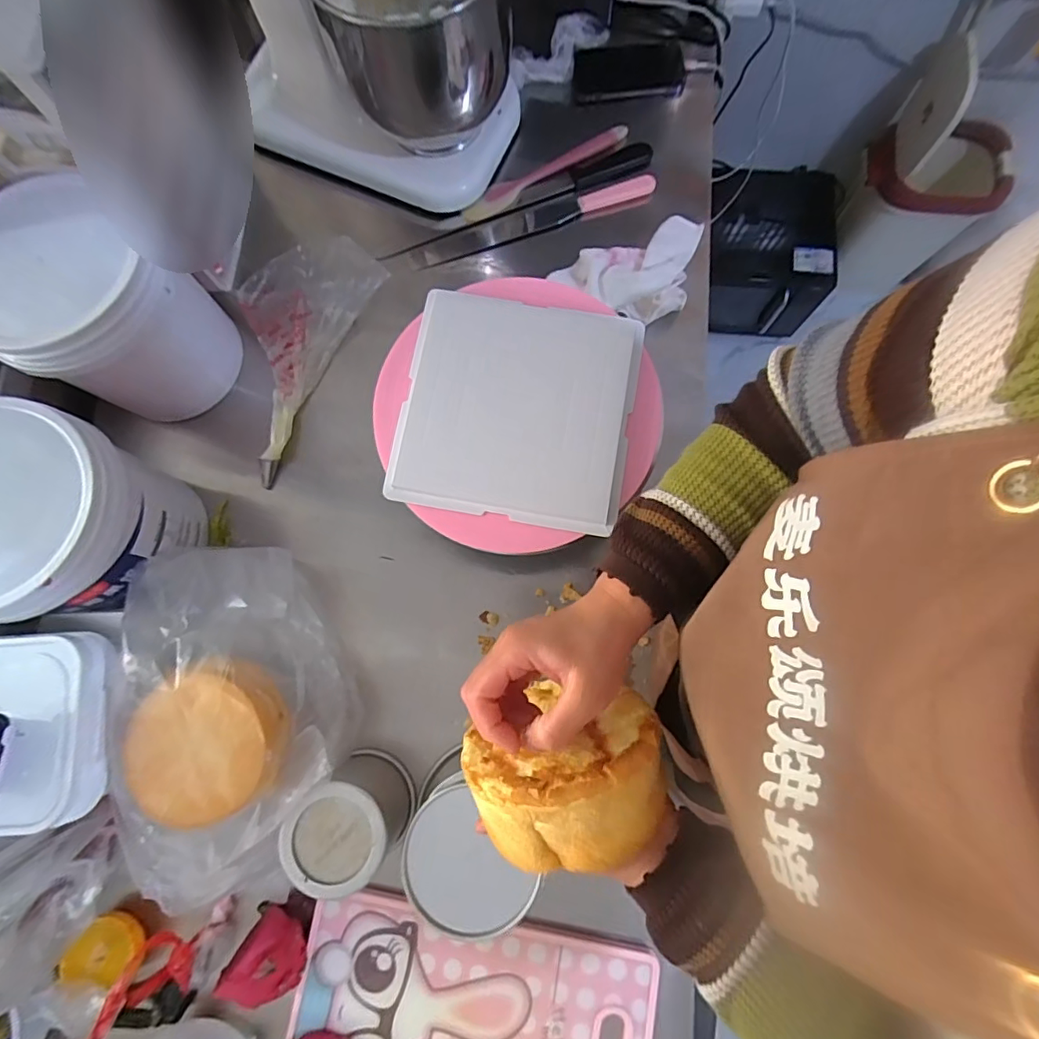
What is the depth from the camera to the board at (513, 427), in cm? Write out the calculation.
Opposite edges: (398, 415), (623, 453)
True size parallel to the image plane ≈ 23.2 cm
Apparent size = √((623 − 398)² + (453 − 415)²) = 228 px
Focal length ≈ 520 px
Depth = focal length × true size / apparent size = 520 × 23.2 / 228 = 52.9 cm
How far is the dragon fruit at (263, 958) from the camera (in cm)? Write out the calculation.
Opposite edges: (307, 896), (239, 1008)
True size parallel to the image plane ≈ 12.8 cm
Apparent size = √((307 − 239)² + (1008 − 896)²) = 131 px
Depth = focal length × true size / apparent size = 520 × 12.8 / 131 = 50.8 cm
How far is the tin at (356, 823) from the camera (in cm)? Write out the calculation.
Opposite edges: (403, 763), (297, 891)
True size parallel to the image plane ≈ 16.5 cm
Apparent size = √((403 − 297)² + (891 − 763)²) = 166 px
Depth = focal length × true size / apparent size = 520 × 16.5 / 166 = 51.7 cm
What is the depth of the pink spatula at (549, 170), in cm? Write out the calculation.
Opposite edges: (461, 216), (627, 133)
True size parallel to the image plane ≈ 25.8 cm
Apparent size = √((627 − 461)² + (216 − 133)²) = 186 px
Depth = focal length × true size / apparent size = 520 × 25.8 / 186 = 72.1 cm
